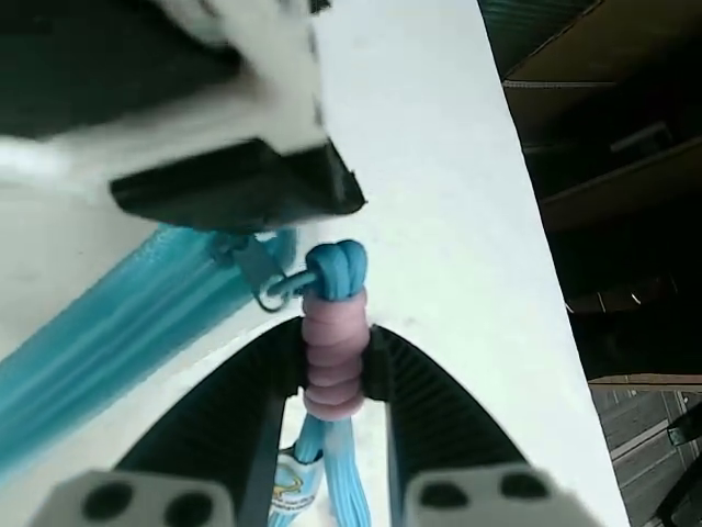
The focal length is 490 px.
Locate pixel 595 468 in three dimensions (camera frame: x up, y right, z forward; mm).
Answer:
(-188, 215, 457)

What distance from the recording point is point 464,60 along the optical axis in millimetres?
483

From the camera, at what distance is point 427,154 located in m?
0.441

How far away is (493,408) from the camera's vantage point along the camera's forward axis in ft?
1.371

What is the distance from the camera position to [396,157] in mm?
425

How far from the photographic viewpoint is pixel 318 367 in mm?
130

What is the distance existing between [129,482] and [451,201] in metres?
0.393

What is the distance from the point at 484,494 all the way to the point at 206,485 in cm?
4.5

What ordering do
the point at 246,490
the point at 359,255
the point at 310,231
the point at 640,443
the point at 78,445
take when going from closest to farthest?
the point at 246,490, the point at 359,255, the point at 78,445, the point at 310,231, the point at 640,443

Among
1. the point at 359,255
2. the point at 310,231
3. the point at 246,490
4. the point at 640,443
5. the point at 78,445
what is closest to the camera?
the point at 246,490

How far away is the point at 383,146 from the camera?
42.1 cm

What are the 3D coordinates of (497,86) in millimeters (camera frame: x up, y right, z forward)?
(178, 136, 497)

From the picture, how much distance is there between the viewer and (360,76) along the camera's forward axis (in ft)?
1.388

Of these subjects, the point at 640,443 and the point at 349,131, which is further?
the point at 640,443

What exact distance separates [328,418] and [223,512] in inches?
2.51

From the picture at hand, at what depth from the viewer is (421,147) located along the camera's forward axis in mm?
439

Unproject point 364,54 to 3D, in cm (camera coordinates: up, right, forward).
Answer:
(18.2, 0.2, 43.0)

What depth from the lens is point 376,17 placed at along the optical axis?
1.456ft

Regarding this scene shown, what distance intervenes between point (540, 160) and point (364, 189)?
1.107 m

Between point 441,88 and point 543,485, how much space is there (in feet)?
1.422

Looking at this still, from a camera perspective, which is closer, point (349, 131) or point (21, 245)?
point (21, 245)

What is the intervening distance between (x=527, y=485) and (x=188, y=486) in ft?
0.180
